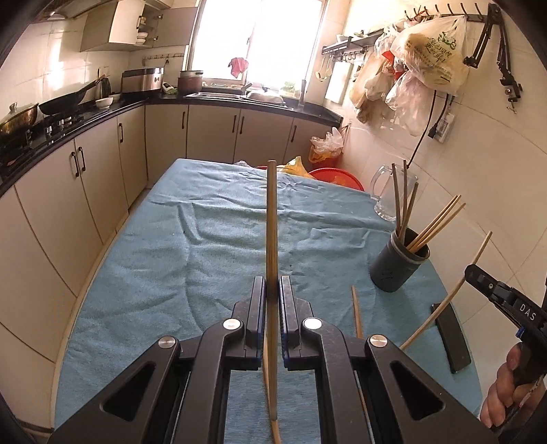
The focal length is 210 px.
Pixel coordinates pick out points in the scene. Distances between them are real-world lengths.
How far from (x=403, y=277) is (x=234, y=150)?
1.410 m

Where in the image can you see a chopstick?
(272, 218)

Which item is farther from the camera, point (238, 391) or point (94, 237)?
point (94, 237)

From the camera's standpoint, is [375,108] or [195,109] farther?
[195,109]

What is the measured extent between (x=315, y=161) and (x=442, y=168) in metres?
0.853

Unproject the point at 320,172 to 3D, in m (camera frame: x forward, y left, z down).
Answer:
(1.041, -0.239, -0.253)

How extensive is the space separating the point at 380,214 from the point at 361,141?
70.0 centimetres

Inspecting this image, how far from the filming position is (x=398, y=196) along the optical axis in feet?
0.922

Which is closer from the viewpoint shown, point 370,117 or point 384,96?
point 384,96

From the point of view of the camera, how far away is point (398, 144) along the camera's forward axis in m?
0.768

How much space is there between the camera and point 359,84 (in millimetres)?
928

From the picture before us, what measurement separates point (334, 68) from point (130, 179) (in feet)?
6.027

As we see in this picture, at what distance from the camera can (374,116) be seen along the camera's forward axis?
37.12 inches

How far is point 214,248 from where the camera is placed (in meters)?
0.335

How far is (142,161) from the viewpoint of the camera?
4.522 ft

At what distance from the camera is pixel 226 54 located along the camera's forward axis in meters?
1.469

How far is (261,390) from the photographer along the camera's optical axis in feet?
0.591

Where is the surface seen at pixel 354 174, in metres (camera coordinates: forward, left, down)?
(1.148, -0.469, -0.280)
